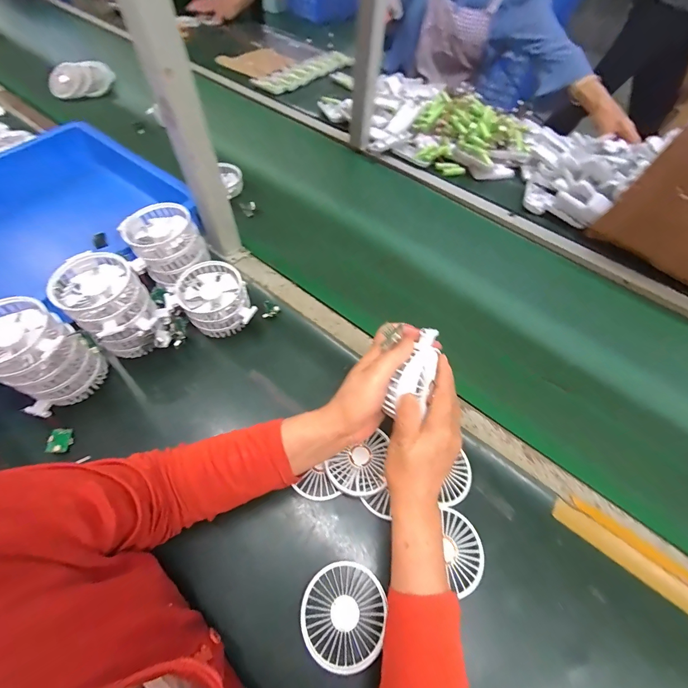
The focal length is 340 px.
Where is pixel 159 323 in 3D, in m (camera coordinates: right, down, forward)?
(-0.266, -0.029, 0.487)

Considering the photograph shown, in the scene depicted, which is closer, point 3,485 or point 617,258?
point 3,485

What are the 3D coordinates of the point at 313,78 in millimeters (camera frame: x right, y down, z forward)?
(-90, -782, 993)

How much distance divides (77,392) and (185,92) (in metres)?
0.415

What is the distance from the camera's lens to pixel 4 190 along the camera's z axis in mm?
588

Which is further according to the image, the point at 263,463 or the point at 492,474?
the point at 492,474

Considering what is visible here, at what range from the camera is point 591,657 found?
0.342 m

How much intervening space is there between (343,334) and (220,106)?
2.646 feet

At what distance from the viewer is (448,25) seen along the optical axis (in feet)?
3.237

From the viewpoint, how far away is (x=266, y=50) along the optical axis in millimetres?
1114

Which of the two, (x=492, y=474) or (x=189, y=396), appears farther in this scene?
(x=189, y=396)

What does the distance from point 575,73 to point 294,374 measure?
1100 mm

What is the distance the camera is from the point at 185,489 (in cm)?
32.9

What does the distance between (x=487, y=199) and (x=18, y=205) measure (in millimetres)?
901

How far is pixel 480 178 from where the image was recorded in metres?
0.761

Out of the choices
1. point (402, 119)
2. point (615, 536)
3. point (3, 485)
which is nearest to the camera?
point (3, 485)

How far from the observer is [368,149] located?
0.790m

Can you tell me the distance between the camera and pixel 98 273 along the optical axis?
0.443m

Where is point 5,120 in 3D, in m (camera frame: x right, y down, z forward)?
(-0.793, -0.524, 0.791)

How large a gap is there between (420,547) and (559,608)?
201 mm

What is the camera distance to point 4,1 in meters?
1.362

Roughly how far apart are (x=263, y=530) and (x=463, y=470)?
0.255 meters

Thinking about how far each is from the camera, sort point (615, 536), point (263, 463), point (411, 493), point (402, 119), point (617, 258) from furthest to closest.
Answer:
point (402, 119)
point (617, 258)
point (615, 536)
point (263, 463)
point (411, 493)
